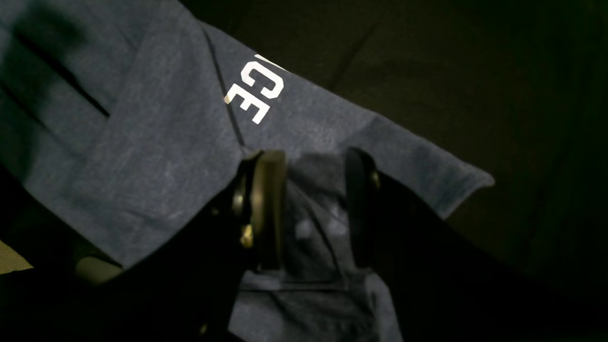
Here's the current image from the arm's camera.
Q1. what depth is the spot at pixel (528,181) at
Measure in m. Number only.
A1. 0.25

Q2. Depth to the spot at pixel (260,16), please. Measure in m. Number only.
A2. 0.23

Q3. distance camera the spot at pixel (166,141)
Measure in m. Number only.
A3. 0.21

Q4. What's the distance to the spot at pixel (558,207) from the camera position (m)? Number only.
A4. 0.25

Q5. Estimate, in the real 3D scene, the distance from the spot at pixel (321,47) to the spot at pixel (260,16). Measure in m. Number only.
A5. 0.06

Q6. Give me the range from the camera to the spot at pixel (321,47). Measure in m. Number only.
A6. 0.24

